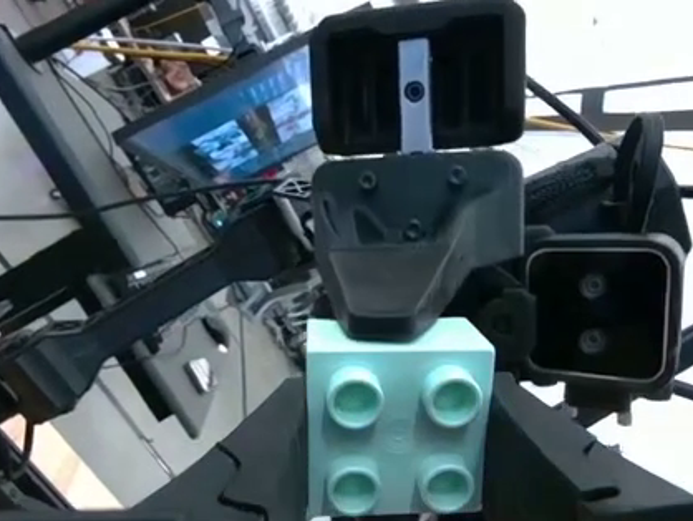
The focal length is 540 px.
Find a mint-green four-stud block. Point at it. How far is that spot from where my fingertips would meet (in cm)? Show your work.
Where the fingertips would meet: pixel (384, 397), depth ≈ 11.0 cm
Mint-green four-stud block: pixel (398, 413), depth ≈ 9.0 cm
Ahead = object depth − fingertip depth = 9.0 − 11.0 = -2.0 cm
Right of the fingertips ≈ 0.1 cm
Down from the fingertips ≈ -0.1 cm
Distance = √(ahead² + right² + down²) = √((-2.0)² + 0.1² + (-0.1)²) = 2.0 cm
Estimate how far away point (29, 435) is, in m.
0.55
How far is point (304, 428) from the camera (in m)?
0.09
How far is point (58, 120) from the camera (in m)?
0.92
